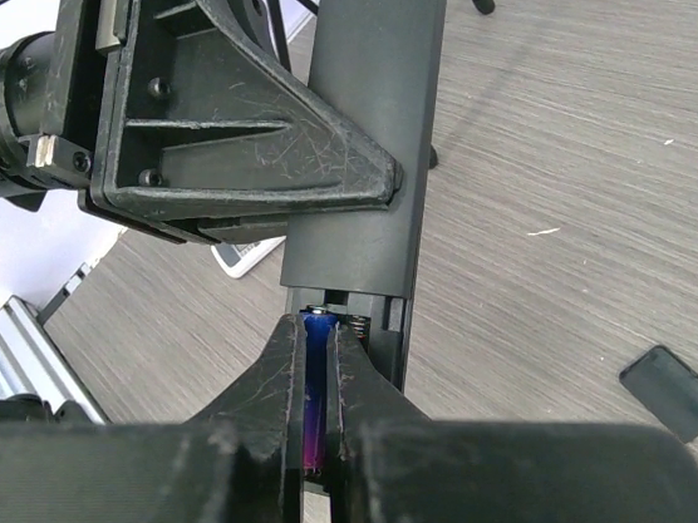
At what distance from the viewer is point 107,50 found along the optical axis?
6.62 inches

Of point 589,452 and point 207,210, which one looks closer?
point 589,452

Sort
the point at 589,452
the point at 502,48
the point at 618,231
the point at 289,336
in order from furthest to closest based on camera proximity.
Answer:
the point at 502,48 > the point at 618,231 > the point at 289,336 > the point at 589,452

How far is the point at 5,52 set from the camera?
0.193 metres

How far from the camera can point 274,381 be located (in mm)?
98

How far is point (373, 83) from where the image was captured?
0.498ft

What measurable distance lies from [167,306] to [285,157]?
18.14 inches

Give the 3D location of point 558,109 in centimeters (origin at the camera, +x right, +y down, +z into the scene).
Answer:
(19.0, -13.8, 50.3)

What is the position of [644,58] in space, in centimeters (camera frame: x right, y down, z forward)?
(26.3, -18.2, 49.5)

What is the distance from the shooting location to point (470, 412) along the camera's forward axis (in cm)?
40.4

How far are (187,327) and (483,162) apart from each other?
0.332 m

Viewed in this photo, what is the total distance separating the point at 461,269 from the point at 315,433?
35.8cm

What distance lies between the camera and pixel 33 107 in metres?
0.181

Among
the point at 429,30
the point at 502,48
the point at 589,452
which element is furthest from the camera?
the point at 502,48

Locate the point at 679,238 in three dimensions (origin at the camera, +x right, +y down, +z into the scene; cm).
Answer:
(24.5, -1.7, 40.8)

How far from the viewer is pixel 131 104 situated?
6.19 inches

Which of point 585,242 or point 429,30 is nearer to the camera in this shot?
point 429,30

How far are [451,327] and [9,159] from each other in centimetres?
33.4

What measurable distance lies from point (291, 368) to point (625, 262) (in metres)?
0.380

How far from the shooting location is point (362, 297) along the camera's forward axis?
0.143m

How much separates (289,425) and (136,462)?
4.8cm

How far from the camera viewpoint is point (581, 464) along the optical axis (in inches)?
1.31

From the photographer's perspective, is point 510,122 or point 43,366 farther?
point 43,366
